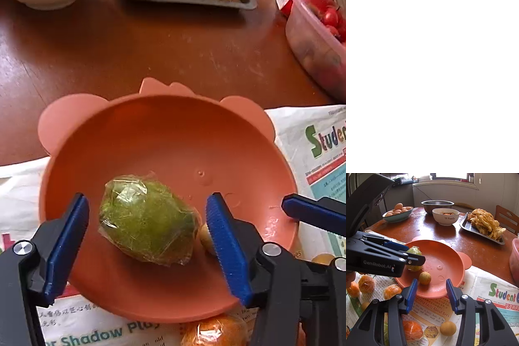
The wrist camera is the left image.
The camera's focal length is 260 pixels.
**How much is the width of the wrapped green fruit at (146, 221), in m? Just the number.**
0.048

**The wrapped green fruit at (146, 221) is how far from the camera, in m? Just the number.**
0.107

